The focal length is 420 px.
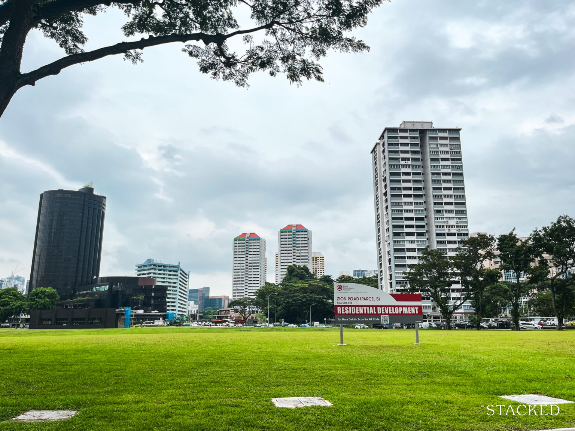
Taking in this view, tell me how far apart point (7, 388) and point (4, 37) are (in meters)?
8.31

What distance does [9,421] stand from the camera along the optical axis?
18.9 feet

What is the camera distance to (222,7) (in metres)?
14.1

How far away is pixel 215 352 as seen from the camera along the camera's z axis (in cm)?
1586

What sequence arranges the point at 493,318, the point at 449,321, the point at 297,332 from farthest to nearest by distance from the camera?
the point at 493,318 → the point at 449,321 → the point at 297,332

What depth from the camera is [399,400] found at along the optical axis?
710cm

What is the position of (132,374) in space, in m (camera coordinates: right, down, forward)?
(-3.68, 3.79, 10.00)

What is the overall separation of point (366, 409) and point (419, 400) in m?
1.21

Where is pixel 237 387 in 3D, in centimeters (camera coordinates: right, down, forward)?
(-99, 342, 834)

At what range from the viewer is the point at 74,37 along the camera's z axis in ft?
48.2

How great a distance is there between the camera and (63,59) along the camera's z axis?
1110cm

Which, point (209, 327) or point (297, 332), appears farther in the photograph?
point (209, 327)

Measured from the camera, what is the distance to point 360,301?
22641mm

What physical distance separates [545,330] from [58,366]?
2217 inches

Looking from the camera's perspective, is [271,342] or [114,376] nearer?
[114,376]

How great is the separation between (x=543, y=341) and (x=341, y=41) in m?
20.3

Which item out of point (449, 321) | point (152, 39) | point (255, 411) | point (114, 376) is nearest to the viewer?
point (255, 411)

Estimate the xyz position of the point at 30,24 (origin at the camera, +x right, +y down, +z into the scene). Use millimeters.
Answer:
(-6814, -5075, 11164)

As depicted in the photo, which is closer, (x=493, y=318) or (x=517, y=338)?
(x=517, y=338)

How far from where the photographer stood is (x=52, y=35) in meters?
14.3

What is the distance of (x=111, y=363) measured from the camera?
12.1 meters

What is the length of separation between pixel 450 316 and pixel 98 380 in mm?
62713

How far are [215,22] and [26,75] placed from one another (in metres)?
6.35
